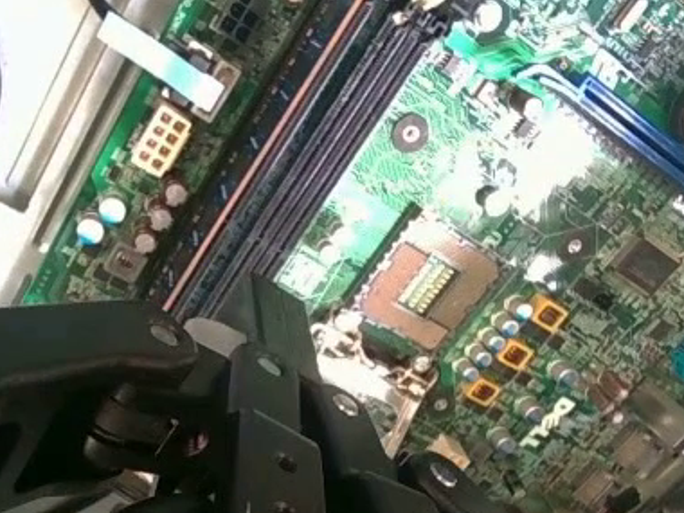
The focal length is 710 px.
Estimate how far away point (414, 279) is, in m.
0.25
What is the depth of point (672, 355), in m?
0.27
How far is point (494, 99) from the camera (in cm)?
21.8
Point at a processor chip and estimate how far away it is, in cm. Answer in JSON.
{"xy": [645, 265], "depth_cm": 25.1}
